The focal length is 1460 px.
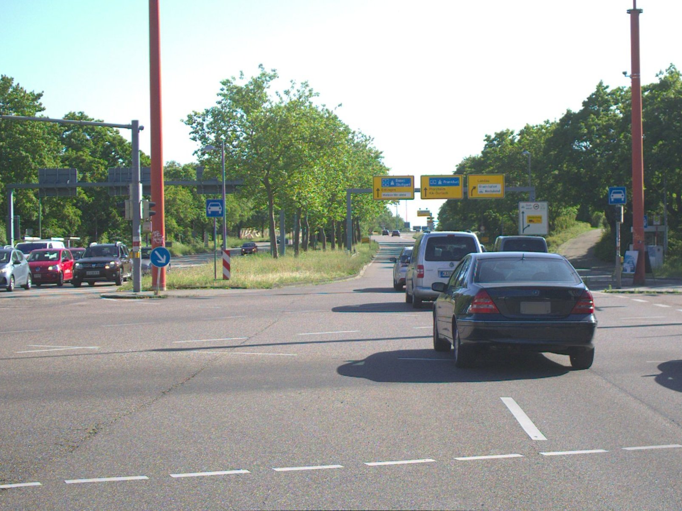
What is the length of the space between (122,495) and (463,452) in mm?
2897

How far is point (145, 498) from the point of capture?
9.03m

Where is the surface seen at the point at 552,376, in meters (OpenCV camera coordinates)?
(2.46, 1.40, 16.99)

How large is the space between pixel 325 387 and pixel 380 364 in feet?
9.46

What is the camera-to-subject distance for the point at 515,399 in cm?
1449

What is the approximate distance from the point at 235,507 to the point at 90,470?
165 cm

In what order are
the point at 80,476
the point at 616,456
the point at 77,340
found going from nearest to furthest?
the point at 80,476
the point at 616,456
the point at 77,340

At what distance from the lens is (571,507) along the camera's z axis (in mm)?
8702

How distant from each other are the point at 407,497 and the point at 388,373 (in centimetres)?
797

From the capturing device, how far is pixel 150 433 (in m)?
11.9

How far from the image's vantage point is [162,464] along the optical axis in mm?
10348

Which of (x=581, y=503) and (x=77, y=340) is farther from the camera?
(x=77, y=340)

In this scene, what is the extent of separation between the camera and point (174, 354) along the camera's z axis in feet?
65.6

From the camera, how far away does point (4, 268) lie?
49958 mm

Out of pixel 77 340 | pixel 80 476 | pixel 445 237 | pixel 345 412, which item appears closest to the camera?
pixel 80 476

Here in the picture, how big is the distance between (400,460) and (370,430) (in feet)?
5.01

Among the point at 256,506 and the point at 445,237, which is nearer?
the point at 256,506

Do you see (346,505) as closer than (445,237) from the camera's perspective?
Yes

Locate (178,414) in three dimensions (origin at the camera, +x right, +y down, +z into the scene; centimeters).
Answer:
(-147, 143, 1323)

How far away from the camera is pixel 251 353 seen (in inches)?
792

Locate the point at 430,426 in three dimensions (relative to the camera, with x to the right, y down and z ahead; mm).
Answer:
(759, 1450, 12416)

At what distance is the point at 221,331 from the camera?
24991 millimetres

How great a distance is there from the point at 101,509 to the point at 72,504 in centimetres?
30
